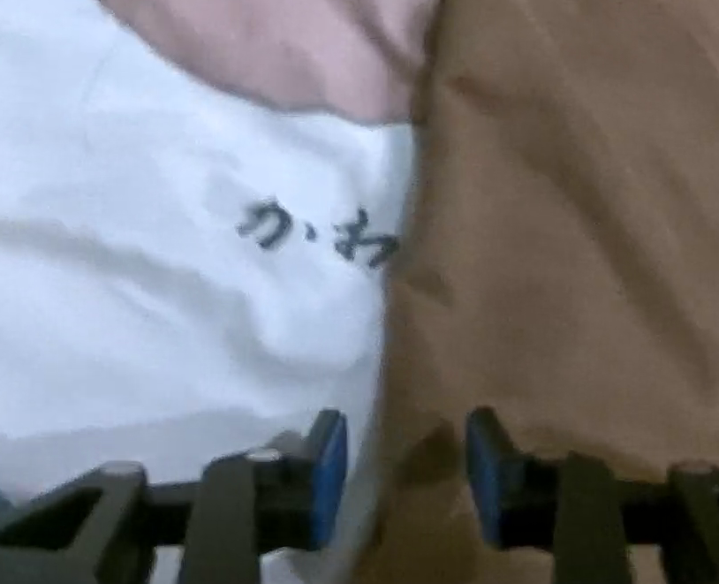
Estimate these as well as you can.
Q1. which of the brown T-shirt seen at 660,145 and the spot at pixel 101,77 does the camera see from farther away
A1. The brown T-shirt seen at 660,145.

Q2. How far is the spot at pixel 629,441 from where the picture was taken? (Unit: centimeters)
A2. ~20.7 centimeters.

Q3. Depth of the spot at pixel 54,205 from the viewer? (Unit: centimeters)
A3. ~16.2 centimeters.

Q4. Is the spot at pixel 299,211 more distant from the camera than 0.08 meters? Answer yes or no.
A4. Yes.

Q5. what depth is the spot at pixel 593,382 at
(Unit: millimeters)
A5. ~206 millimeters.

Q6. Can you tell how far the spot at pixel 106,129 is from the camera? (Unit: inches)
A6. ~6.7 inches.

